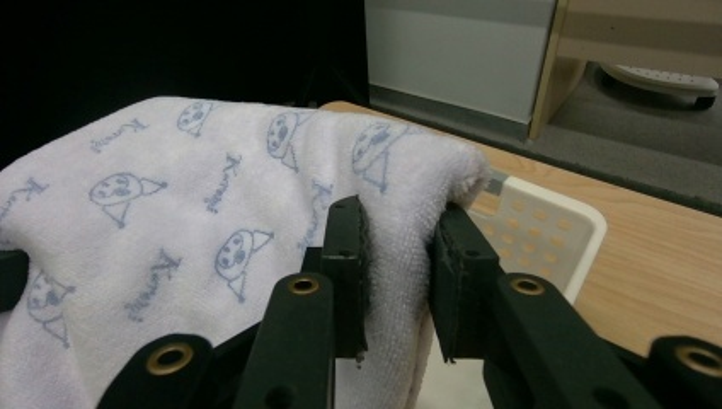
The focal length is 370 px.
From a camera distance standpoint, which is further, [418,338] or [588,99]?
[588,99]

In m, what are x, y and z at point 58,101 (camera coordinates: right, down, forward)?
(-0.647, -0.220, 0.787)

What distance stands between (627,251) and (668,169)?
3.916 ft

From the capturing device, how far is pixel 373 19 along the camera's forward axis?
4.666 feet

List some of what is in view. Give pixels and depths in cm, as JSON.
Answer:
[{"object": "basket", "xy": [545, 224], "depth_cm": 24.2}, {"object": "towel", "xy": [171, 212], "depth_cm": 13.8}]

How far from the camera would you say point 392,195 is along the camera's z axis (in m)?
0.091

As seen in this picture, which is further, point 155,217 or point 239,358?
point 155,217

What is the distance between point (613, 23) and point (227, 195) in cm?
128.9

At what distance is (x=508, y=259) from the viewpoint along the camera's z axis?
0.278 meters

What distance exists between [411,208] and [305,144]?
57 mm

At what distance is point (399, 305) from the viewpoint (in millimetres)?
87

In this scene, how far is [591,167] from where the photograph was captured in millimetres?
1237

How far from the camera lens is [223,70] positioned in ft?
3.439

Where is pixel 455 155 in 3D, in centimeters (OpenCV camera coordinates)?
(2.4, -1.2, 9.2)

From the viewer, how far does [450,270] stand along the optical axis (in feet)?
0.259

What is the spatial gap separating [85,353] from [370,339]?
3.54 inches

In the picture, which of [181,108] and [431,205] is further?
[181,108]

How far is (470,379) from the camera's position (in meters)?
0.236
